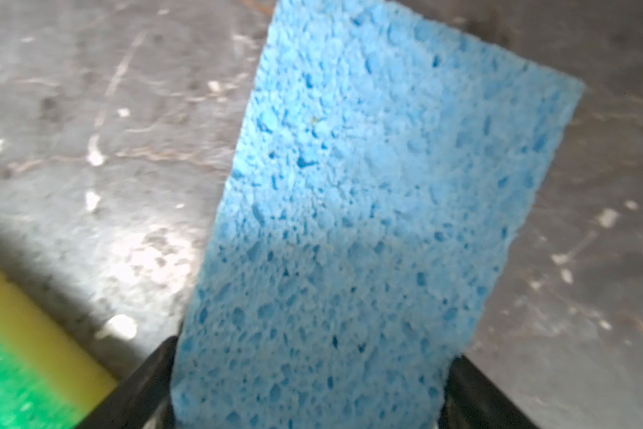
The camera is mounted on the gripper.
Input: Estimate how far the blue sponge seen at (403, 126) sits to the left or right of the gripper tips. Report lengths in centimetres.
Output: 2.4 cm right
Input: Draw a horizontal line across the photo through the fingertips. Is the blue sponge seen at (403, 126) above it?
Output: yes
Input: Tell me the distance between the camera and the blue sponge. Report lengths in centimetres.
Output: about 7.3 cm
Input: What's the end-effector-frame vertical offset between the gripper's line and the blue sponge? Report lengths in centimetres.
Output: 6.5 cm up
